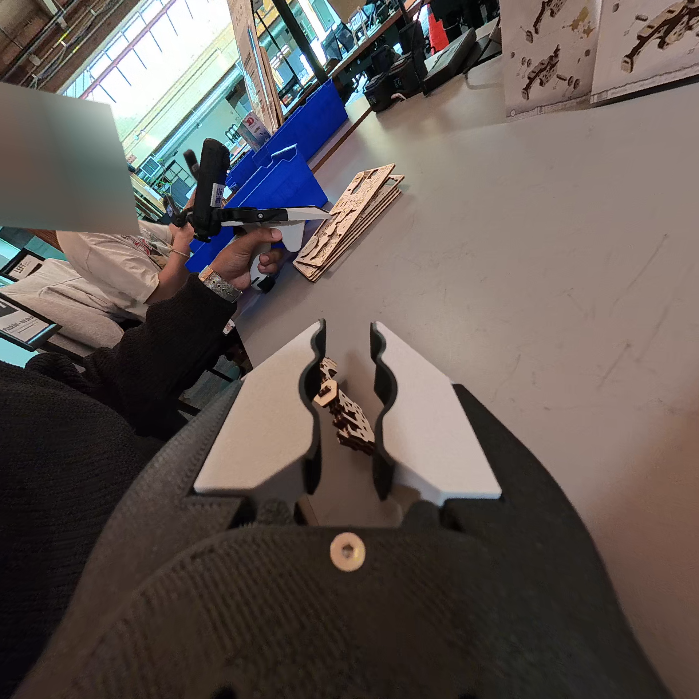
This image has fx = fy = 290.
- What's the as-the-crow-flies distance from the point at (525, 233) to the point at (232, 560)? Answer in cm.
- around 25.3cm
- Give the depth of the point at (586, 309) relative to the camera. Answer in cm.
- around 15.8cm
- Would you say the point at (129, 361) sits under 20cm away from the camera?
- nope
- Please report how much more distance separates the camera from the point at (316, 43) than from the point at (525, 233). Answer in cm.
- around 401.3cm
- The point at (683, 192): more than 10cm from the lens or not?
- yep
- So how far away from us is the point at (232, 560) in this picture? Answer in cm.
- around 4.9cm
